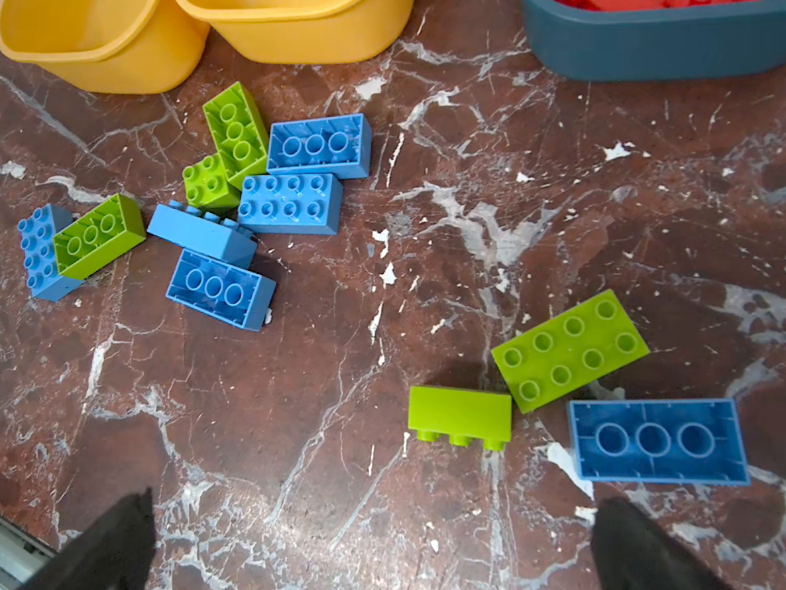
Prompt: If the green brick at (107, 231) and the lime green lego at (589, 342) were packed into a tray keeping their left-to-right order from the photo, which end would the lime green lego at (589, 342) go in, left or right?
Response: right

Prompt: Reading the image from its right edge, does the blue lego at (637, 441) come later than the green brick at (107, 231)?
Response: no

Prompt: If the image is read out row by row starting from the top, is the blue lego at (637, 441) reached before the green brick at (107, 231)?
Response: no

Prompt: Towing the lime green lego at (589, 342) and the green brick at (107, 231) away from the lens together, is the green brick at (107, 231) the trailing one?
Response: no

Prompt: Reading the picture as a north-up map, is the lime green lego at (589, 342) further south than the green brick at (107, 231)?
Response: yes

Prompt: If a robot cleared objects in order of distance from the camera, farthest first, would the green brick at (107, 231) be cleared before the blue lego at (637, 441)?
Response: yes

